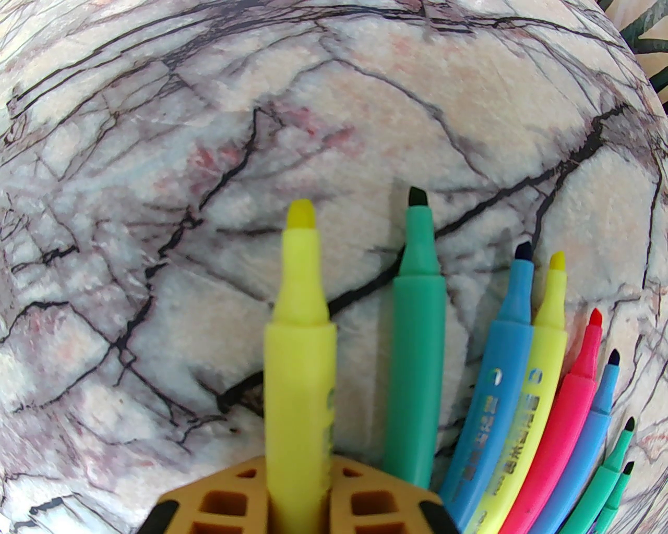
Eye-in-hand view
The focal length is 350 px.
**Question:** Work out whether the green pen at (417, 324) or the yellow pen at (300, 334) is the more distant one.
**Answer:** The green pen

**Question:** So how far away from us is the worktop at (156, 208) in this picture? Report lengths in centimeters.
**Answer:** 10.2 centimetres

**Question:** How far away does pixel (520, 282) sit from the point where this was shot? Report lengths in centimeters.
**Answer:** 8.9 centimetres

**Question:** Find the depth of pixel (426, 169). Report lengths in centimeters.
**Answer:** 10.3 centimetres

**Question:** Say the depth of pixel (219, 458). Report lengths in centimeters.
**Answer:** 9.4 centimetres

